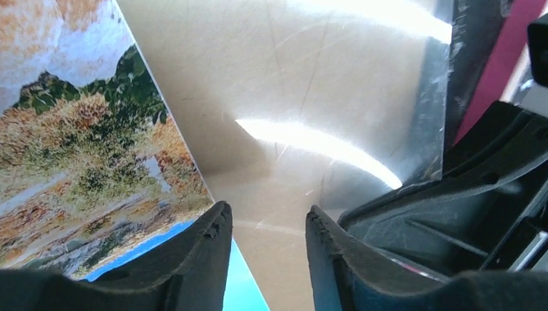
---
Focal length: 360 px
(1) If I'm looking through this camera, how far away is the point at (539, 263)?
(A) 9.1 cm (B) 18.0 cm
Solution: (B) 18.0 cm
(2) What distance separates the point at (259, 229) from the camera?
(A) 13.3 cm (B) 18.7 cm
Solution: (B) 18.7 cm
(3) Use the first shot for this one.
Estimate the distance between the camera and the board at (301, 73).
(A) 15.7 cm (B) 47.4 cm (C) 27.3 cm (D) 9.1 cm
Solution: (A) 15.7 cm
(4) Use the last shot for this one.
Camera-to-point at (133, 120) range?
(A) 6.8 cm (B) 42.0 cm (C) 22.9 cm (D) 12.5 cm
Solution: (D) 12.5 cm
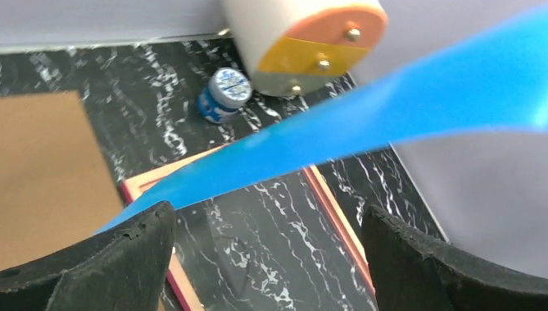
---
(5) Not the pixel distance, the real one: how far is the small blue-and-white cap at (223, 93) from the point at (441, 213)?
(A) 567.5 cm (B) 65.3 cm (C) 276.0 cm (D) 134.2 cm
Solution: (B) 65.3 cm
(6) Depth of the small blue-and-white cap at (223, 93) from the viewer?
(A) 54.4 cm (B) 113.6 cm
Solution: (A) 54.4 cm
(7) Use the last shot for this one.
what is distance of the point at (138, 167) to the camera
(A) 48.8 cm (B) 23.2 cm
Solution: (A) 48.8 cm
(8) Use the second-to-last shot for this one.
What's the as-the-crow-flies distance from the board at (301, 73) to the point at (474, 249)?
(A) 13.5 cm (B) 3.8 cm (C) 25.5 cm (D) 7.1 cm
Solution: (A) 13.5 cm
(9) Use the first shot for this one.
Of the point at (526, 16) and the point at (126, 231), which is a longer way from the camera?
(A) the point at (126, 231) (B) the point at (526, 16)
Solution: (B) the point at (526, 16)
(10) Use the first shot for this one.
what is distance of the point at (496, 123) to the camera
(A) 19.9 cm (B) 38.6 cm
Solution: (A) 19.9 cm
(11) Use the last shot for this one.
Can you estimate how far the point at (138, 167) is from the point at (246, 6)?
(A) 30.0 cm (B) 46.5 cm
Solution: (A) 30.0 cm
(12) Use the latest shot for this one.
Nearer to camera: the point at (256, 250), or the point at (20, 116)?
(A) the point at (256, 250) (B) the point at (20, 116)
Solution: (B) the point at (20, 116)
